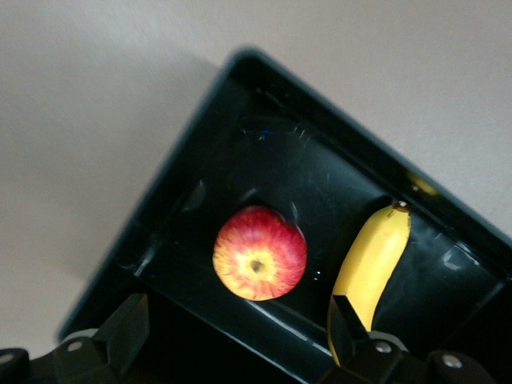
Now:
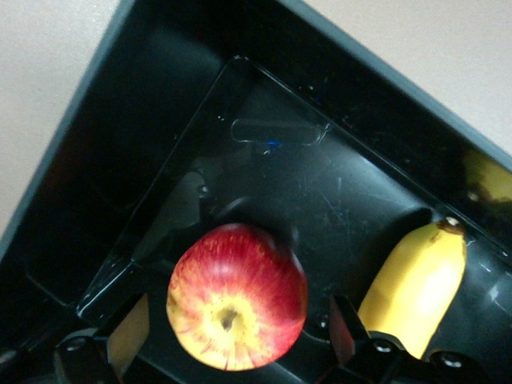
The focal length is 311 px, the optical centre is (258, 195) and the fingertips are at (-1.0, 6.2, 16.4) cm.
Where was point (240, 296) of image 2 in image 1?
[265, 250]
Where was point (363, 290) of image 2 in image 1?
[344, 252]
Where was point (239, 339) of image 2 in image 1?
[263, 278]
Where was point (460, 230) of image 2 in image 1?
[407, 209]
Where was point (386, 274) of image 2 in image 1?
[359, 241]
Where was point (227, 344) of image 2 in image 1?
[256, 281]
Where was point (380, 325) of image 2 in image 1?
[354, 275]
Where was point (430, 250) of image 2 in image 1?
[386, 222]
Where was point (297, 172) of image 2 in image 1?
[299, 170]
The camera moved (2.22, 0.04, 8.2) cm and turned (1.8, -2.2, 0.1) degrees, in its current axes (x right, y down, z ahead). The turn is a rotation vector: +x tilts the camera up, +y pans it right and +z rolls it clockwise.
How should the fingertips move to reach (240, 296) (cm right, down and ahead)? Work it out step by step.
In image 1: (265, 250)
Lens distortion: small
With the camera's turn undone = (265, 250) rotated by (-1.8, 2.2, -0.1) degrees = (277, 260)
Parallax in x = 277 − 240 = 37 px
Pixels from centre = 277 − 258 = 19 px
Depth = (focal length × move right − pixels from centre × move ahead) ÷ parallax = (311 × 2.22 − 19 × 8.2) ÷ 37 = (690.42 − 155.8) ÷ 37 = 534.62 ÷ 37 = 14.4 cm
Right of the camera = (x − centre x) × depth ÷ focal length = (240 − 258) × 14.4 ÷ 311 = -0.8 cm
Down from the camera = (y − centre y) × depth ÷ focal length = (296 − 195) × 14.4 ÷ 311 = 4.7 cm
From the fingertips = (right, down, depth) − fingertips = (-0.8, 4.7, 14.4) − (-1.0, 6.2, 16.4) = (0.2, -1.5, -2.0) cm
Between the fingers? maybe
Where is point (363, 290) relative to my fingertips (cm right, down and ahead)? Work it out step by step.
In image 1: (344, 252)
Lens distortion: small
With the camera's turn undone = (344, 252) rotated by (-1.8, 2.2, -0.1) degrees = (358, 263)
Parallax in y = 263 − 290 = -27 px
Pixels from centre = 263 − 195 = 68 px
Depth = (focal length × move down − pixels from centre × move ahead) ÷ parallax = (311 × 0.04 − 68 × 8.2) ÷ (-27) = (12.44 − 557.6) ÷ (-27) = -545.16 ÷ (-27) = 20.2 cm
Right of the camera = (x − centre x) × depth ÷ focal length = (363 − 258) × 20.2 ÷ 311 = 6.8 cm
Down from the camera = (y − centre y) × depth ÷ focal length = (290 − 195) × 20.2 ÷ 311 = 6.2 cm
From the fingertips = (right, down, depth) − fingertips = (6.8, 6.2, 20.2) − (-1.0, 6.2, 16.4) = (7.8, 0.0, 3.8) cm
Between the fingers? no
